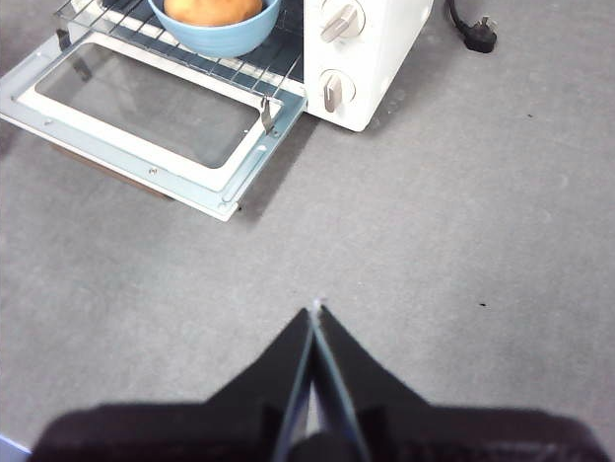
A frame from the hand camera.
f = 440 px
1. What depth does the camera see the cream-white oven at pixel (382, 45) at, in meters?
0.375m
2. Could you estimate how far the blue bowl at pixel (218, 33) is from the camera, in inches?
14.8in
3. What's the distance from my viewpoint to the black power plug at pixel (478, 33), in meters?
0.545m
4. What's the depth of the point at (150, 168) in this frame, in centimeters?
41.0cm
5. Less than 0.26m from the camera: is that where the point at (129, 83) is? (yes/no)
no
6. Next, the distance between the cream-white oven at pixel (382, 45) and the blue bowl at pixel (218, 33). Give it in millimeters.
138mm
